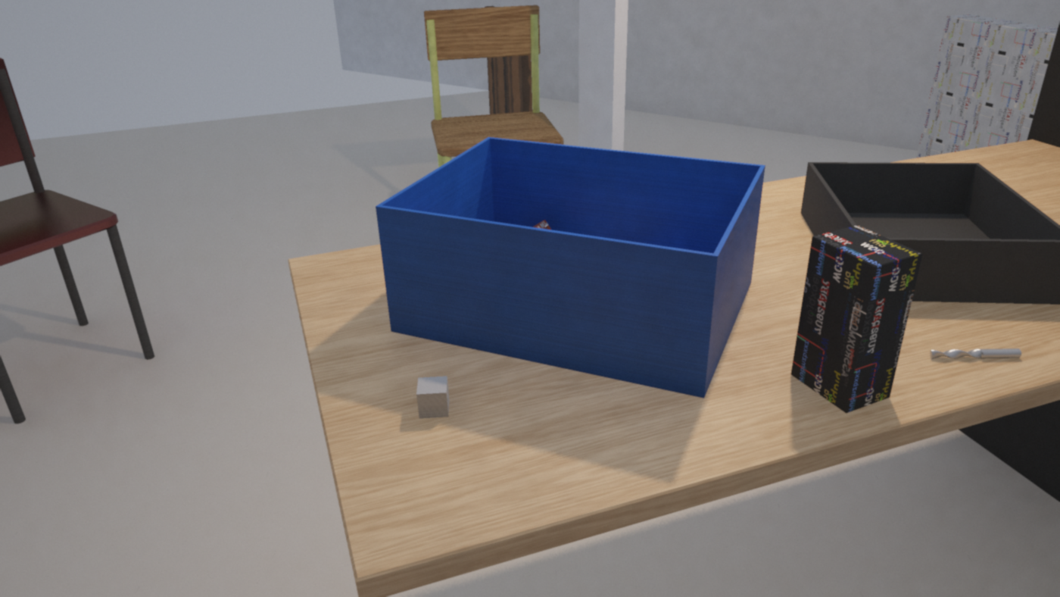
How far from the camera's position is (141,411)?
2.132 meters

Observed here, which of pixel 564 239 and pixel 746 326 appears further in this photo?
pixel 746 326

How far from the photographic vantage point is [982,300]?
1025mm

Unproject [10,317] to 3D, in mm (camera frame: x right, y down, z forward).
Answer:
(-1742, 65, 2630)

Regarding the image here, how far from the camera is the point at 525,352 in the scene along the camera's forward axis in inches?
36.44

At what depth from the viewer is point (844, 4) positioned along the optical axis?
3900mm

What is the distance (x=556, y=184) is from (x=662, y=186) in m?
0.157

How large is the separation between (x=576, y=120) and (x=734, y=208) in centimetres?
370.2

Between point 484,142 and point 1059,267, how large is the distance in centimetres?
77.5

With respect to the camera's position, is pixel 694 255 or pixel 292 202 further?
pixel 292 202

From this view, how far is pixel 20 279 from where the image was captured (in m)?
2.895

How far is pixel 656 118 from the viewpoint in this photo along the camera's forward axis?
4.637 meters

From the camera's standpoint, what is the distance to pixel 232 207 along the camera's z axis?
137.97 inches

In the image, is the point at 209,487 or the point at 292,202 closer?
the point at 209,487

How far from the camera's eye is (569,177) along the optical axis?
1.131m

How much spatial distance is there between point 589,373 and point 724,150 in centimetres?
340.4

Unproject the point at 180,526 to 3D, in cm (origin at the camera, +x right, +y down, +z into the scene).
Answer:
(-77.6, 50.7, 174.0)
